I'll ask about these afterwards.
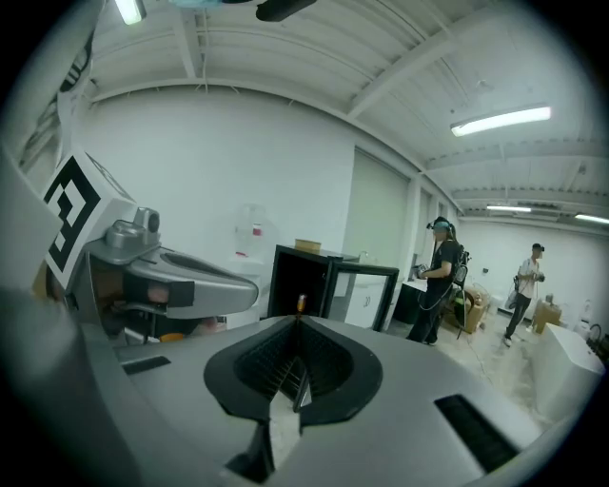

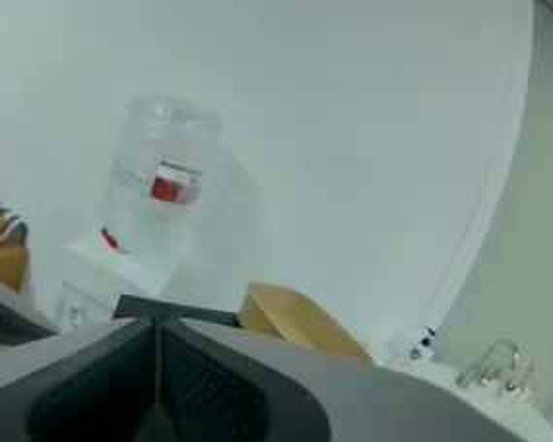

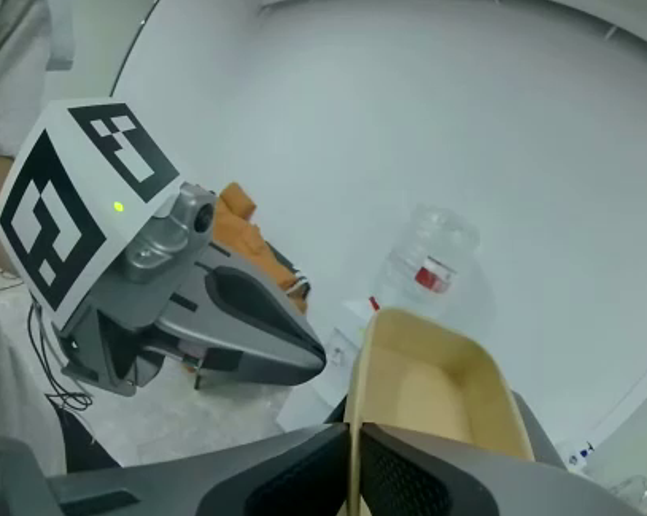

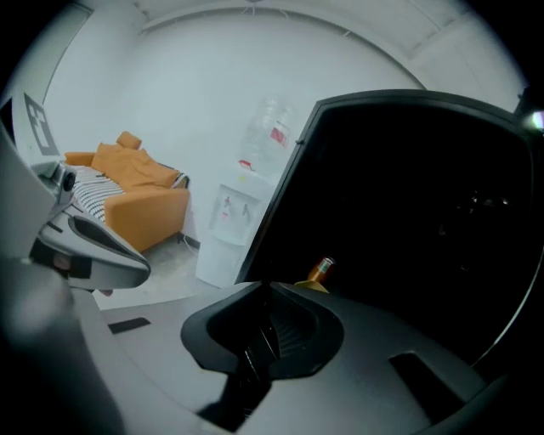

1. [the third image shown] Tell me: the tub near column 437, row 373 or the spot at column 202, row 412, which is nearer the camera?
The tub near column 437, row 373
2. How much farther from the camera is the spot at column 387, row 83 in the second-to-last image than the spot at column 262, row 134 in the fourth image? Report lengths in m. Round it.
0.6 m
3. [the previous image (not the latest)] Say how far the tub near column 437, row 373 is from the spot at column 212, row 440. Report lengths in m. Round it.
~1.2 m
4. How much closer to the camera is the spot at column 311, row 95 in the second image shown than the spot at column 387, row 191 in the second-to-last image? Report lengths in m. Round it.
0.2 m
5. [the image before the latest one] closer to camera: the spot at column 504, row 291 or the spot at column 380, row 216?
The spot at column 504, row 291
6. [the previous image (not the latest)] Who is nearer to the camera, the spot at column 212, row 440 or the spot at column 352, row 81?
The spot at column 212, row 440
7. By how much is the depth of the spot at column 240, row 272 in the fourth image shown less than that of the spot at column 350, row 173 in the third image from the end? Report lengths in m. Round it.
0.7 m
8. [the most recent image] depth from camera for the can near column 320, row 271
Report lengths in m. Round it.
~0.4 m
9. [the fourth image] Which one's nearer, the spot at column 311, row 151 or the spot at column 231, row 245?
The spot at column 311, row 151
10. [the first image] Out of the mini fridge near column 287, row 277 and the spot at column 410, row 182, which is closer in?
The mini fridge near column 287, row 277
